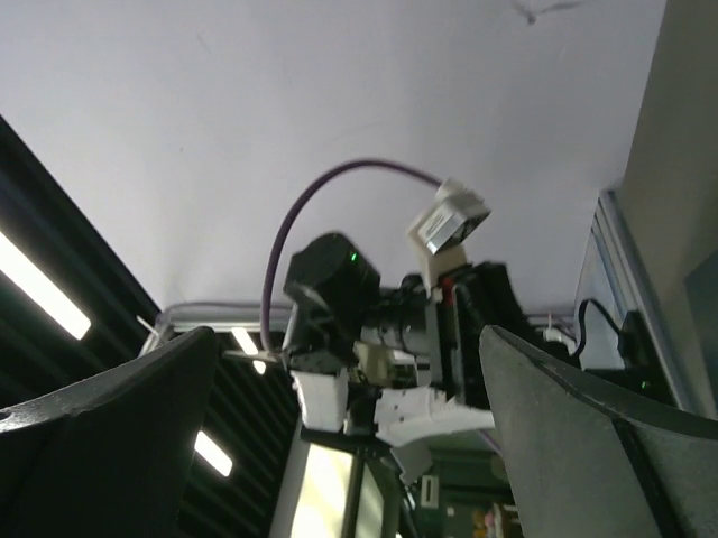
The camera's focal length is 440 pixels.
### Along the viewing direction, how far away is the spot at [674, 144]?
0.40 m.

### From the camera, how far is the spot at [94, 172]?
0.78 m.

### Find the difference in distance from the camera, the spot at [47, 344] versus the spot at [535, 378].
2.19 m.

### Could you work out the distance between the spot at [674, 144] and the spot at [535, 378]?
0.42 m.

### I need to know if the spot at [332, 478] is closer than 2.1 m to the camera. Yes or no?
No.

### From where this photo was taken, how far away is the spot at [213, 436]?
3.17 m.

### Determine whether the spot at [5, 284] is positioned at a distance of less than 5 m from the camera. Yes or no?
Yes.

### How far is the spot at [5, 284] located from the spot at [332, 478]?
2.66 m.

